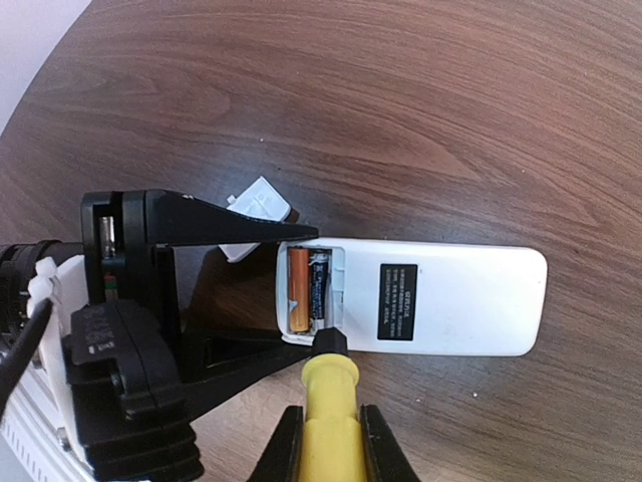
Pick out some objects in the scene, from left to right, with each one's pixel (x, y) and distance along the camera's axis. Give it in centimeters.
1. orange battery: [299, 320], 16.2 cm
2. black battery: [320, 259], 16.0 cm

